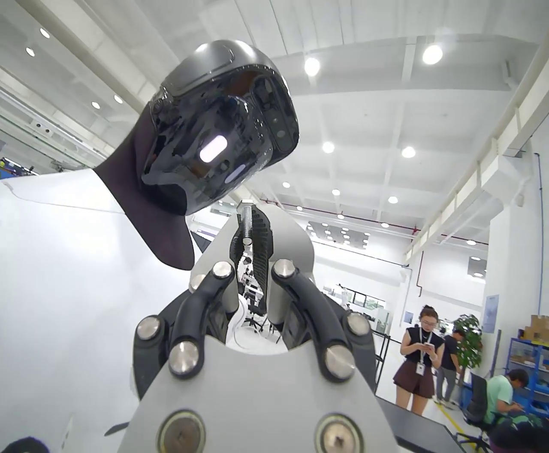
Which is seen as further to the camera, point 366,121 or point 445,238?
point 445,238

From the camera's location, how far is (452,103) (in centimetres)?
290.0

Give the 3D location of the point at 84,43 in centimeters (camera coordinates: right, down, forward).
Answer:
(-263.8, -257.0, 282.9)

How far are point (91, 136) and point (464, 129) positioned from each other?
805.4 cm

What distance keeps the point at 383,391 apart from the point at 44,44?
8281 mm

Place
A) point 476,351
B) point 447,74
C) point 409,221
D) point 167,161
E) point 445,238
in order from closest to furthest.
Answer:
point 167,161 < point 447,74 < point 476,351 < point 445,238 < point 409,221

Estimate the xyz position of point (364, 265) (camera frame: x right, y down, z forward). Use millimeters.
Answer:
(3381, 1626, 6827)

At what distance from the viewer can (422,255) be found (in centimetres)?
617.5

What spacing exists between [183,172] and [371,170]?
5.27 metres

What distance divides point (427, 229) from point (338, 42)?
5331 mm

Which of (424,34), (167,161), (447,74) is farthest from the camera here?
(447,74)

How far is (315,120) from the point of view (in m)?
4.03

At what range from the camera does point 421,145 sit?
372.7 cm

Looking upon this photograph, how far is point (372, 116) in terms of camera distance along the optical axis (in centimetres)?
357.6

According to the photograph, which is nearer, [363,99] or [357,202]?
[363,99]

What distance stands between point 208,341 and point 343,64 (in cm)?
400.1

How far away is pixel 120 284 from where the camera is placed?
170 millimetres

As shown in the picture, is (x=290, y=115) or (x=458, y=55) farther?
(x=458, y=55)

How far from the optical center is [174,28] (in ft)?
10.19

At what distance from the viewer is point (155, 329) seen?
2.68 inches

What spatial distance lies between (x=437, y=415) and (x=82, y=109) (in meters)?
9.06

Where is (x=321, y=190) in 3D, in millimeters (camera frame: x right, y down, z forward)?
(1700, -803, 6158)

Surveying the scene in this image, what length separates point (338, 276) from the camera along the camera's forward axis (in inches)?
271.98
